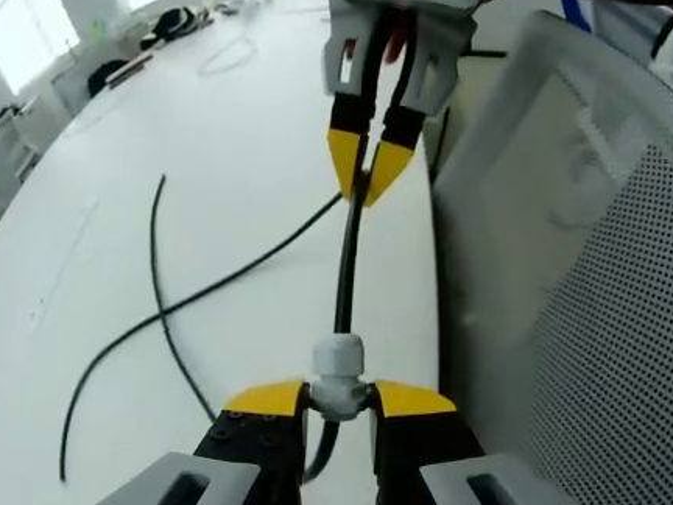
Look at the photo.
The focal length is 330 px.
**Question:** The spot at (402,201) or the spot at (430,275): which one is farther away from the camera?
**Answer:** The spot at (402,201).

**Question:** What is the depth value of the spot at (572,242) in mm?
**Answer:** 174 millimeters.

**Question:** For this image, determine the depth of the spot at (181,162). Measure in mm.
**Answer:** 497 millimeters.

